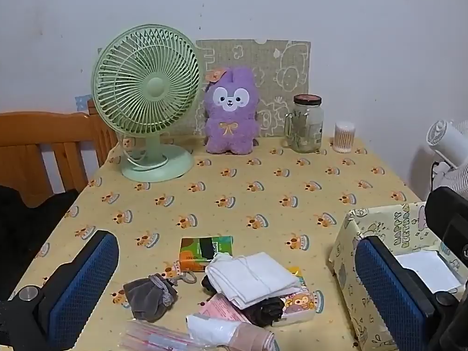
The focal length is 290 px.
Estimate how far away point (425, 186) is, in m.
0.957
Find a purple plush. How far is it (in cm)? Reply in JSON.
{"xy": [231, 115], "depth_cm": 70.1}
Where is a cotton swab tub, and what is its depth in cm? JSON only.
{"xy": [344, 137], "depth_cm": 72.1}
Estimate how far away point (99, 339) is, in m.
0.252
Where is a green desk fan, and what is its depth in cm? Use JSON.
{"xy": [151, 101], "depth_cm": 49.6}
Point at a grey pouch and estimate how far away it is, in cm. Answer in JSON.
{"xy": [149, 296], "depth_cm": 28.8}
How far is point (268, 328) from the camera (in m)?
0.282
